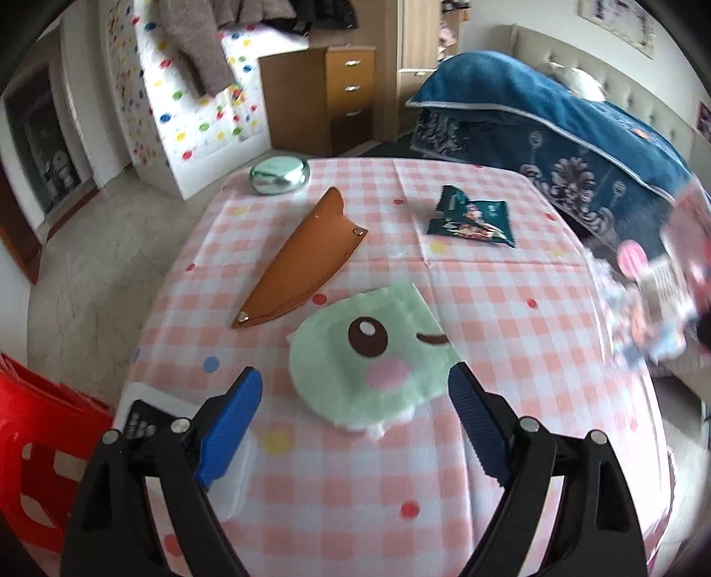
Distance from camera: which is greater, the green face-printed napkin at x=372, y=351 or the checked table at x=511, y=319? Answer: checked table
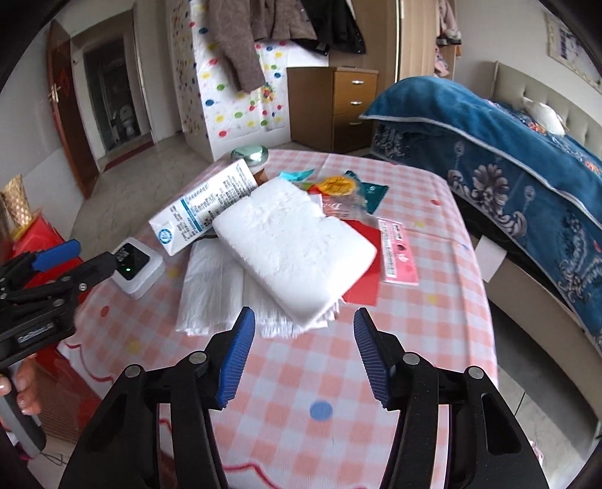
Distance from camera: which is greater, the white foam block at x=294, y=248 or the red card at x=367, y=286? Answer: red card
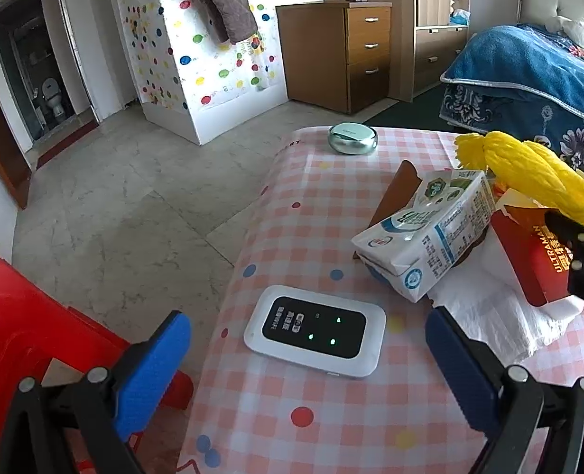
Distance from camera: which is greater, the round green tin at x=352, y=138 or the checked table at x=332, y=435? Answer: round green tin
